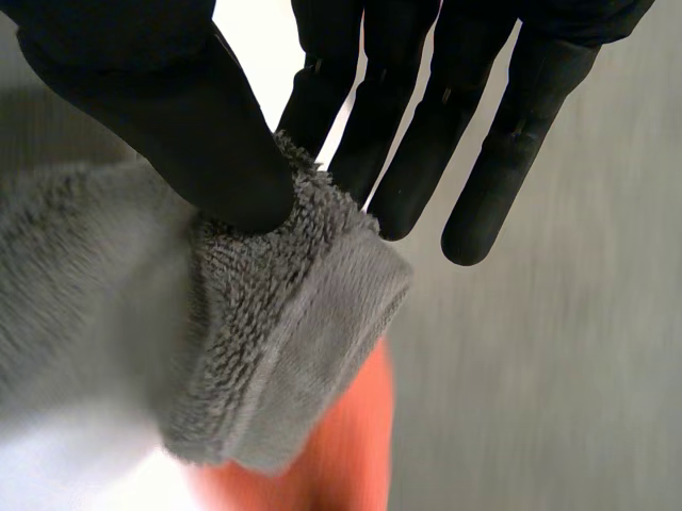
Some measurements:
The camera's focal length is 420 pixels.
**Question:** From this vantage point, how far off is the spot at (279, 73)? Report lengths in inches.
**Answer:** 16.6

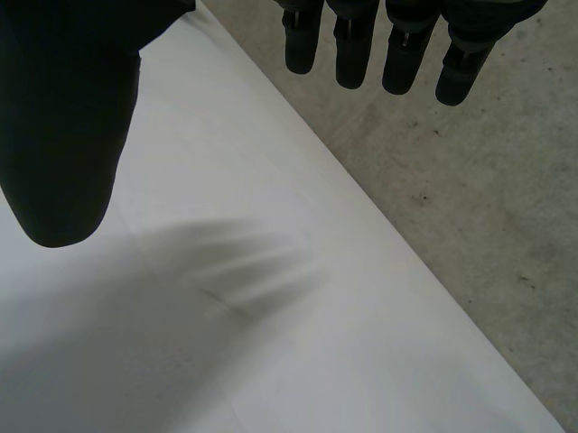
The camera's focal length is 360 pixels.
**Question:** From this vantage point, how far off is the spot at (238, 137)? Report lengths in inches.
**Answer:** 16.5

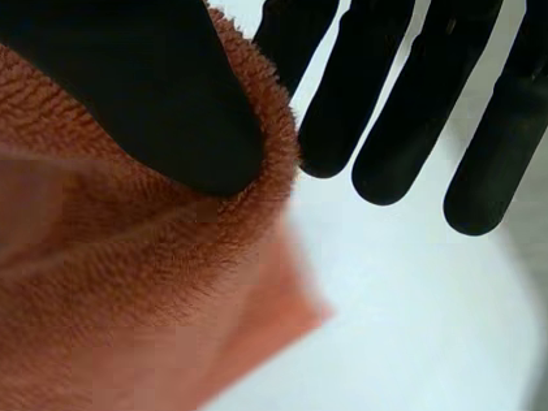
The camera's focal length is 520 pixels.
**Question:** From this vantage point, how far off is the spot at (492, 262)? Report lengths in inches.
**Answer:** 24.0

